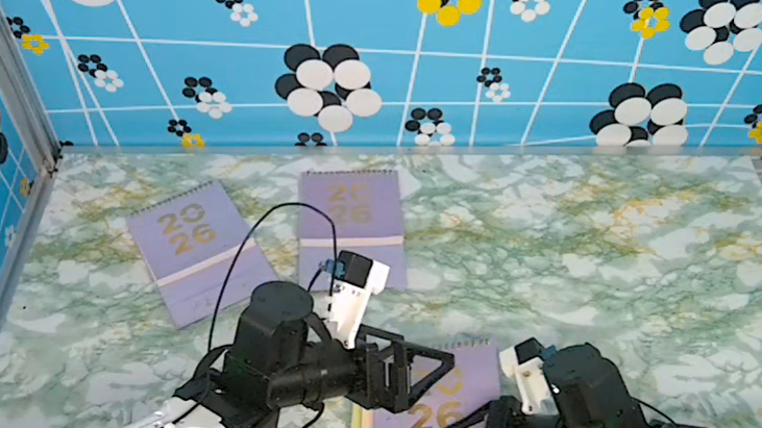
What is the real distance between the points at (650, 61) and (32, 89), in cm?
93.2
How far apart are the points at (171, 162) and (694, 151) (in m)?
0.847
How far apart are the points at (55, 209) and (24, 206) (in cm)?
9.6
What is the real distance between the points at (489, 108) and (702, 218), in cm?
35.9
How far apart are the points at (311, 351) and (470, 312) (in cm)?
36.0
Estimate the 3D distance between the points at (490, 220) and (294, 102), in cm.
35.6
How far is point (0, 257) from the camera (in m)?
1.156
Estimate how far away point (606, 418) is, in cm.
69.1
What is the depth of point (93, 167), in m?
1.216
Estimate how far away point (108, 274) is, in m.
1.084
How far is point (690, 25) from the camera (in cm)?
109.6
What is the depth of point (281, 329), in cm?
66.3
